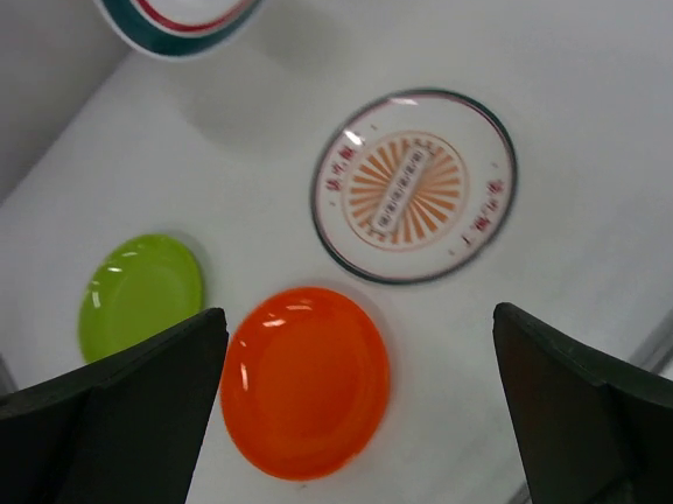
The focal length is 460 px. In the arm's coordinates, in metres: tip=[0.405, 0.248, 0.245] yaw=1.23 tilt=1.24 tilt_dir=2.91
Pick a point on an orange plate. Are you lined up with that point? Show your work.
Orange plate: at (305, 386)
Where the gripper would land if lowered straight down: (455, 376)
Error right in the image ≈ -0.123 m
Error up in the image ≈ -0.004 m
Image right, in the arm's axes = (cos(yaw), sin(yaw)) = (cos(1.23), sin(1.23)) = (0.334, 0.942)
Image up, in the arm's axes = (-sin(yaw), cos(yaw)) = (-0.942, 0.334)
Move = error right × image right + error up × image up = -0.123 × (0.334, 0.942) + (-0.004) × (-0.942, 0.334) = (-0.037, -0.117) m
Target = tip + move = (0.405, 0.248) + (-0.037, -0.117) = (0.368, 0.131) m
Distance to move = √((-0.037)² + (-0.117)²) = 0.123 m
Lined up (within 0.02 m)? 0.123 ≥ 0.02, so no
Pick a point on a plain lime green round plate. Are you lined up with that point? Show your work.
Plain lime green round plate: at (144, 291)
Where the gripper would land if lowered straight down: (455, 376)
Error right in the image ≈ -0.307 m
Error up in the image ≈ 0.094 m
Image right, in the arm's axes = (cos(yaw), sin(yaw)) = (cos(1.23), sin(1.23)) = (0.334, 0.942)
Image up, in the arm's axes = (-sin(yaw), cos(yaw)) = (-0.942, 0.334)
Move = error right × image right + error up × image up = -0.307 × (0.334, 0.942) + 0.094 × (-0.942, 0.334) = (-0.191, -0.258) m
Target = tip + move = (0.405, 0.248) + (-0.191, -0.258) = (0.214, -0.010) m
Distance to move = √((-0.191)² + (-0.258)²) = 0.321 m
Lined up (within 0.02 m)? 0.321 ≥ 0.02, so no
